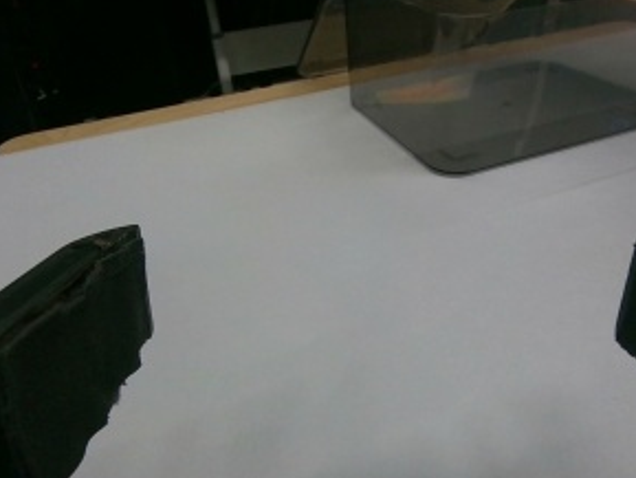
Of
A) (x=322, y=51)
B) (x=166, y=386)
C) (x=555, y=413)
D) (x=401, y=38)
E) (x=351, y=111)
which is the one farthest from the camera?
(x=322, y=51)

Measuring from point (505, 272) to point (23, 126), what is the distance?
4.538 ft

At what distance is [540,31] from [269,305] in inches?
8.48

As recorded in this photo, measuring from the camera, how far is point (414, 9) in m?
0.275

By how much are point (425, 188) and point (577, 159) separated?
0.359 feet

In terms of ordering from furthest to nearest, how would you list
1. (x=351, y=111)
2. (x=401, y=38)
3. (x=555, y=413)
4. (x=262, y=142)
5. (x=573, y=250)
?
(x=351, y=111)
(x=262, y=142)
(x=401, y=38)
(x=573, y=250)
(x=555, y=413)

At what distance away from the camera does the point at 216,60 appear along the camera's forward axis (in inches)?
65.00

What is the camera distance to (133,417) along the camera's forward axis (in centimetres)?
18.7

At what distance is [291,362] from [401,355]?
4.6 cm

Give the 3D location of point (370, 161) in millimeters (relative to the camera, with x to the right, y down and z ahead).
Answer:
(37, -54, 333)

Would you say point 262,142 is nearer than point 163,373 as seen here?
No

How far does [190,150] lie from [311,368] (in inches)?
9.16

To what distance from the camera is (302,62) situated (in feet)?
1.626

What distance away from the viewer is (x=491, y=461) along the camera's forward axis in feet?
0.521

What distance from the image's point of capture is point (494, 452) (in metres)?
0.162

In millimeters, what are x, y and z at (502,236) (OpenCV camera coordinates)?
(100, -1, 254)

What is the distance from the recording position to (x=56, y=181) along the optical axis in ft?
1.137

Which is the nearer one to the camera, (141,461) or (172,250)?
(141,461)

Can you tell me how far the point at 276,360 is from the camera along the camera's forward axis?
20.3 centimetres

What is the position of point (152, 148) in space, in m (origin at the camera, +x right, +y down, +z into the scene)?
(-0.129, -0.071, 0.379)

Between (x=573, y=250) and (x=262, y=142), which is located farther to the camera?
(x=262, y=142)

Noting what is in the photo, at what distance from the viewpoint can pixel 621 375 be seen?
0.180 metres

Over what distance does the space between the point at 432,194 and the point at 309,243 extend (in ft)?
0.282
